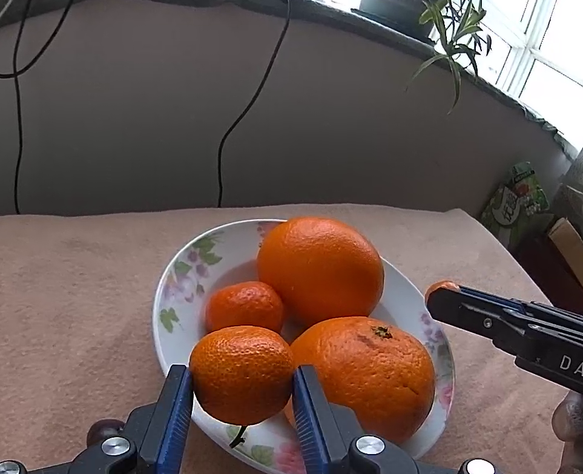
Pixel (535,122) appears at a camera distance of 71.0 cm.
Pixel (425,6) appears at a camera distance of 46.3 cm.
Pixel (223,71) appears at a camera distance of 37.1 cm.
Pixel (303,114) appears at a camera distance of 45.4 cm.
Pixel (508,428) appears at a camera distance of 21.2 cm.
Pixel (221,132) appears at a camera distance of 41.6 cm.
